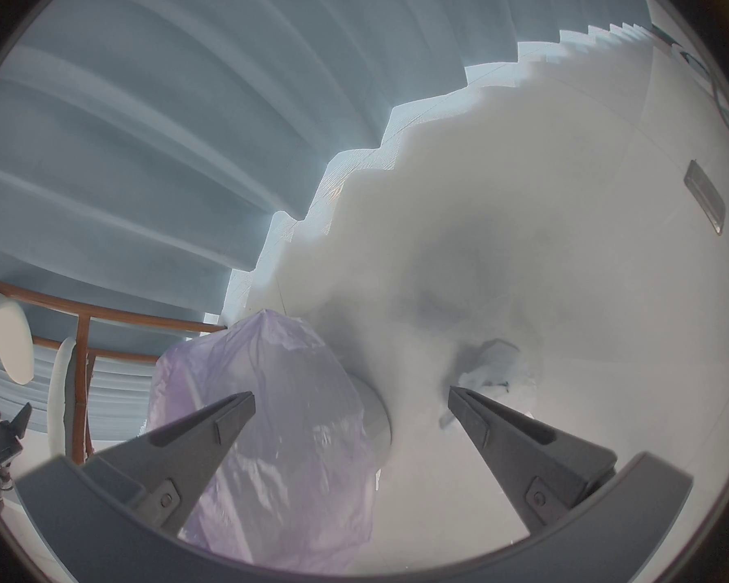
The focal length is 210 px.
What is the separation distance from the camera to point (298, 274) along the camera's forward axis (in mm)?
433

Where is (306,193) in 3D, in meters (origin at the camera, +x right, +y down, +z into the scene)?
(-0.122, -0.209, 0.416)

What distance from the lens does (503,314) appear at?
0.784ft

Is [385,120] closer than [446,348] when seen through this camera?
No

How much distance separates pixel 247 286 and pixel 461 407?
0.547m

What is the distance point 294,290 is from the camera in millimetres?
425

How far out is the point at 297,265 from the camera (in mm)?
442

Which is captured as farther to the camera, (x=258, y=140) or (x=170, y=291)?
(x=170, y=291)

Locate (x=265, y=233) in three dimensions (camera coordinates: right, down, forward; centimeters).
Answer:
(-24.5, -14.7, 48.6)

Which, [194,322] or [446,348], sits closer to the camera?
[446,348]

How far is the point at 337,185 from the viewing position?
0.455m

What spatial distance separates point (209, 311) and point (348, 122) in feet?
1.862

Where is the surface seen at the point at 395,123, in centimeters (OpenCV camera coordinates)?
(7.8, -39.7, 41.9)

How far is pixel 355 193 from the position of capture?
1.366 ft

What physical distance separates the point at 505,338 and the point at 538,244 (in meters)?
0.134

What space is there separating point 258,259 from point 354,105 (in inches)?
15.41

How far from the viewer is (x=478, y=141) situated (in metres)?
0.310

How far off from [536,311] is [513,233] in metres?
0.110

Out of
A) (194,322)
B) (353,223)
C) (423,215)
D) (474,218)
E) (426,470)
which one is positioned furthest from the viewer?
(194,322)

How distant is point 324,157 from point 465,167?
1.000ft

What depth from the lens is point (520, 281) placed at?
23.7cm

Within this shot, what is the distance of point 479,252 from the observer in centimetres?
27.3

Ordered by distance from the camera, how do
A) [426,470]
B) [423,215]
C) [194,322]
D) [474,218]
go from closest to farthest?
1. [426,470]
2. [474,218]
3. [423,215]
4. [194,322]
